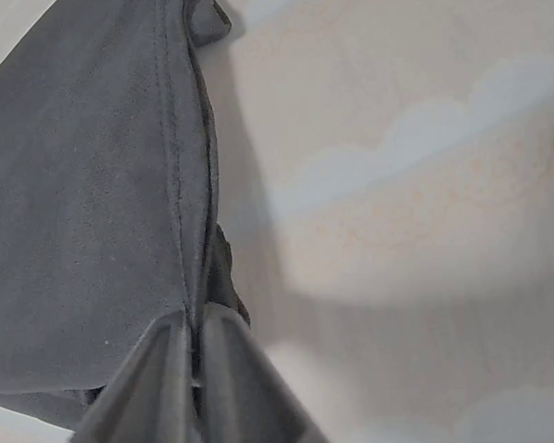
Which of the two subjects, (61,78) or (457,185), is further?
(61,78)

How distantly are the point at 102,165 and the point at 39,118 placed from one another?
0.227ft

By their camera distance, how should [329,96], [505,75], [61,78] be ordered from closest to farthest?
[505,75] → [329,96] → [61,78]

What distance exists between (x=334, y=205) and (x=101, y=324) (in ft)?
0.309

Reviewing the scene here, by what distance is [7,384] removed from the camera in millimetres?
147

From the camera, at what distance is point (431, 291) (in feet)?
0.310

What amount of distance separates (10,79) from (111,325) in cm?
17.5

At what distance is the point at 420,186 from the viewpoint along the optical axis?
99 mm

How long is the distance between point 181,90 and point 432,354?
11.2 centimetres

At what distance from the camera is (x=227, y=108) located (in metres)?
0.129

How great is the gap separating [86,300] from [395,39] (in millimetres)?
145

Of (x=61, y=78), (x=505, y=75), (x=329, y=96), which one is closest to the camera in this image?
(x=505, y=75)

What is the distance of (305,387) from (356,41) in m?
0.107

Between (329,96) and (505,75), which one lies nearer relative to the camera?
(505,75)

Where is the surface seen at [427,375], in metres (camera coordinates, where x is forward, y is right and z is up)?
(0.092, 0.039, -0.040)

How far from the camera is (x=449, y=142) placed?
9.6 centimetres

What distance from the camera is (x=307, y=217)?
11.2 centimetres

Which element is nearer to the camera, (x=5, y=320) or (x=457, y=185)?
(x=457, y=185)

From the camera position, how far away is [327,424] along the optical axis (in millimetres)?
101

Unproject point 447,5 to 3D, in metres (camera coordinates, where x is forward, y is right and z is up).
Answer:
(0.097, 0.057, 0.062)

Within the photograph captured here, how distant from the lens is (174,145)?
0.118 m

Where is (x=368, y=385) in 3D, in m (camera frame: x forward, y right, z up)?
(0.098, 0.025, -0.044)

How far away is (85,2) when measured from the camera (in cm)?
14.7
